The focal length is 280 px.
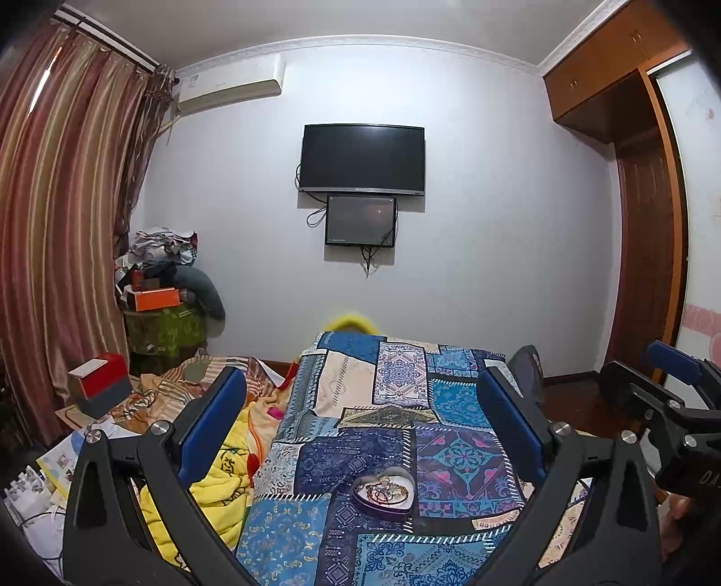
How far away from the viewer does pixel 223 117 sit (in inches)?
60.51

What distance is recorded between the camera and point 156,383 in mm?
785

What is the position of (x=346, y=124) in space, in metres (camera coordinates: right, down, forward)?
(-0.094, -1.007, 1.467)

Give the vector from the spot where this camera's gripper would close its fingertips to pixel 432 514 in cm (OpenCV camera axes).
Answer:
(11.0, 31.1, 18.2)

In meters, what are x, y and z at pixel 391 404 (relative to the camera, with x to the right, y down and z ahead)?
(0.083, 0.320, 0.731)

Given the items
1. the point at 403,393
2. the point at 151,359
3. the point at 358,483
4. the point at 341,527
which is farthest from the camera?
the point at 151,359

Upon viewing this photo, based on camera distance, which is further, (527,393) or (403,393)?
(527,393)

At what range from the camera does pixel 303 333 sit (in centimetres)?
173.9

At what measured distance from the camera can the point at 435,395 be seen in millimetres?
798

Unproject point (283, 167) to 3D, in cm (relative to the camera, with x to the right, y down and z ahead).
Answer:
(-49.4, -77.6, 158.4)

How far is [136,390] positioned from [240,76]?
1958 mm

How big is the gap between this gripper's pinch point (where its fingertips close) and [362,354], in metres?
0.82

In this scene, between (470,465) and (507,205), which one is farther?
(507,205)

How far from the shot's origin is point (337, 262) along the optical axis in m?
1.66

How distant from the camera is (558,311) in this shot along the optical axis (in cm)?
165.5

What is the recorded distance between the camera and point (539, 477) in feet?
0.20

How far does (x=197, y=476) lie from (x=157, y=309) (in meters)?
1.61

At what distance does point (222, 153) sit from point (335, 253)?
1.09 meters

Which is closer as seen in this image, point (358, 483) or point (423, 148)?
point (358, 483)

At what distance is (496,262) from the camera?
162.4 centimetres

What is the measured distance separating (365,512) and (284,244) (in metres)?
1.55

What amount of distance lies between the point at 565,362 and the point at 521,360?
0.59 m

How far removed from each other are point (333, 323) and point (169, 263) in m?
1.10

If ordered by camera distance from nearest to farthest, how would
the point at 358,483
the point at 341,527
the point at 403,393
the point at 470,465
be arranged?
the point at 341,527 → the point at 358,483 → the point at 470,465 → the point at 403,393

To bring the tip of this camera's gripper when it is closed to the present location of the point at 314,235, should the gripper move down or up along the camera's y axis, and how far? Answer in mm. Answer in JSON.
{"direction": "up", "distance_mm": 369}

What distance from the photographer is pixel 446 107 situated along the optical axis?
1.48 meters

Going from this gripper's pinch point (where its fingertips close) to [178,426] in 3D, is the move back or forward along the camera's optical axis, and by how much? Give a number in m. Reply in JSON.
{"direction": "back", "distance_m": 0.057}
